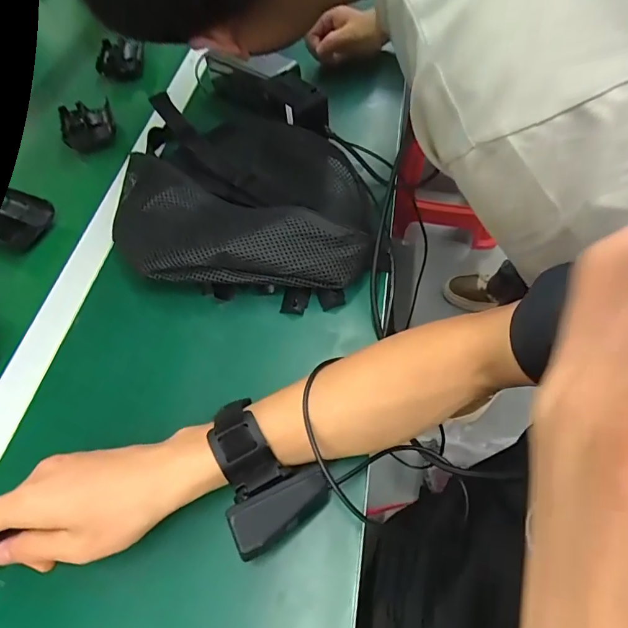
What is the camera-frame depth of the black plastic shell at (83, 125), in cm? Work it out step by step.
Opposite edges: (61, 132), (113, 119)
Physical size across the view: about 7.3 cm
Size in pixels = sqrt((113 - 61)^2 + (132 - 119)^2) = 54 px
Focal length: about 440 px
Distance from the camera = focal length * physical size / size in pixels = 440 * 7.3 / 54 = 59.5 cm
